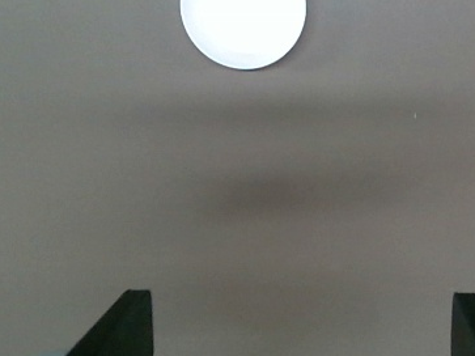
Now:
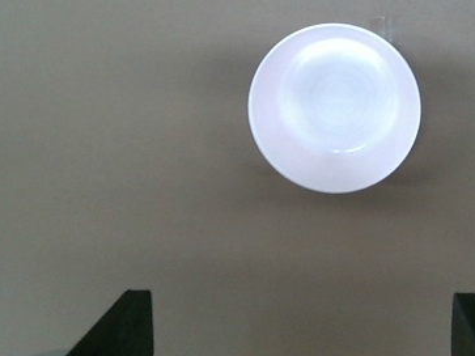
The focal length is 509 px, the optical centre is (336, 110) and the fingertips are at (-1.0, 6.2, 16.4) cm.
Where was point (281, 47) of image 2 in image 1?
out of view
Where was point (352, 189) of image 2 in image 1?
[262, 63]
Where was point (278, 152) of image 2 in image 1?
[206, 40]
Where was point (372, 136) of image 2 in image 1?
[274, 30]
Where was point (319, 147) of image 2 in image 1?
[236, 38]
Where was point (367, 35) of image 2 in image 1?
out of view
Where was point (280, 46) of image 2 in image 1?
out of view
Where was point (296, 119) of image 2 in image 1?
[218, 20]
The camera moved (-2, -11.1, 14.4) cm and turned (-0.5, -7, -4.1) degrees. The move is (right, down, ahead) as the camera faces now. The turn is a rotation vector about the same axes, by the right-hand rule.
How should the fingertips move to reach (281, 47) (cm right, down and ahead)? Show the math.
In image 1: out of view, so can't triangulate
Depth ≈ 34.8 cm
Right of the camera = (x − centre x) × depth ÷ focal length = (281 − 336) × 34.8 ÷ 509 = -3.8 cm
Down from the camera = (y − centre y) × depth ÷ focal length = (47 − 110) × 34.8 ÷ 509 = -4.3 cm
Offset = (right, down, depth) − fingertips = (-3.8, -4.3, 34.8) − (-1.0, 6.2, 16.4) = (-2.8, -10.5, 18.4) cm
Would closing now pinch that exact spot? no
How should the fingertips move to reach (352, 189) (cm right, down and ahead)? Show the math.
In image 1: (262, 63)
Lens distortion: small
Corrected for the turn = (262, 63) rotated by (0.5, 7, 4.1) degrees = (328, 56)
Shift in y = 56 − 189 = -133 px
Pixels from centre = 56 − 110 = -54 px
Depth = (focal length × move down − pixels from centre × move ahead) ÷ shift = (509 × (-11.1) − (-54) × 14.4) ÷ (-133) = (-5649.9 − (-777.6)) ÷ (-133) = -4872.3 ÷ (-133) = 36.6 cm
Right of the camera = (x − centre x) × depth ÷ focal length = (352 − 336) × 36.6 ÷ 509 = 1.2 cm
Down from the camera = (y − centre y) × depth ÷ focal length = (189 − 110) × 36.6 ÷ 509 = 5.7 cm
Offset = (right, down, depth) − fingertips = (1.2, 5.7, 36.6) − (-1.0, 6.2, 16.4) = (2.2, -0.5, 20.2) cm
Would closing now pinch that exact spot? no
